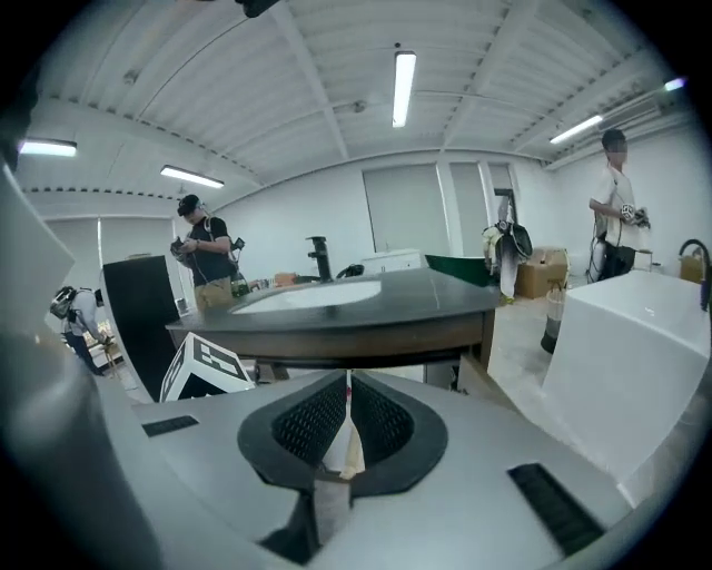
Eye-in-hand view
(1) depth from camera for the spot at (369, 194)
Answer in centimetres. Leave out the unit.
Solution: 314.0
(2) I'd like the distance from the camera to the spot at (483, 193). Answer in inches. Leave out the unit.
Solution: 110.7
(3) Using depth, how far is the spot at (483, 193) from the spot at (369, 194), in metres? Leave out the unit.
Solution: 2.472
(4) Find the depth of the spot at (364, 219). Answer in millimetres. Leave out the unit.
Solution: 3169
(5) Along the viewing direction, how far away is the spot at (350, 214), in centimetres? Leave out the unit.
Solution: 317.7
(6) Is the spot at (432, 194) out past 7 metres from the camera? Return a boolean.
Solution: False
